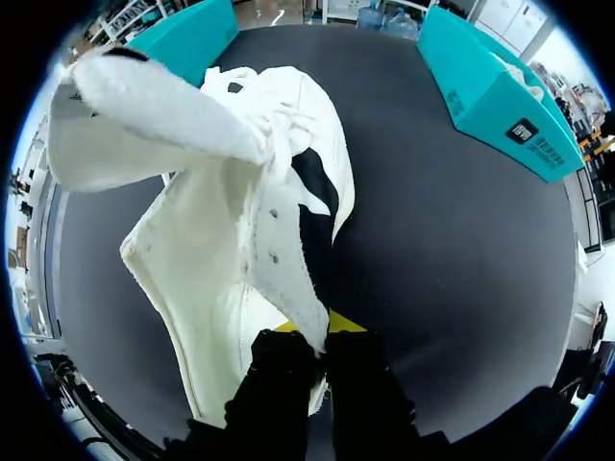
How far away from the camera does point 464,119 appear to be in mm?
197

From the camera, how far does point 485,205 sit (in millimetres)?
206

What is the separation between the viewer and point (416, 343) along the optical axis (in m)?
0.18

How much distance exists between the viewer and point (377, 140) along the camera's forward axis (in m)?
0.21

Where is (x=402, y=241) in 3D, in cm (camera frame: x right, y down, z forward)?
(8.3, 0.5, 19.5)

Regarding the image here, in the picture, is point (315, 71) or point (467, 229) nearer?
point (467, 229)

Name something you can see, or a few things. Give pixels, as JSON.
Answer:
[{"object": "soft white shoe", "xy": [230, 212]}]

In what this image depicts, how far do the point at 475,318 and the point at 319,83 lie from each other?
38.0cm

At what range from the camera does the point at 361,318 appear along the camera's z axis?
182mm

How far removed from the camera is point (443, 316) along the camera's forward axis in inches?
7.23

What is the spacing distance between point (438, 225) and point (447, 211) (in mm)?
23

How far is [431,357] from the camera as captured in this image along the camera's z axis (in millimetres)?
176

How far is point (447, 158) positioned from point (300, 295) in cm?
25.3

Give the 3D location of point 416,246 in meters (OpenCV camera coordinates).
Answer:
(0.100, 0.010, 0.195)

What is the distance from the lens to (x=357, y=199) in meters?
0.20

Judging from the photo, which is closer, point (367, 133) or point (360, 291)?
point (360, 291)

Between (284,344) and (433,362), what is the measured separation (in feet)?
0.67
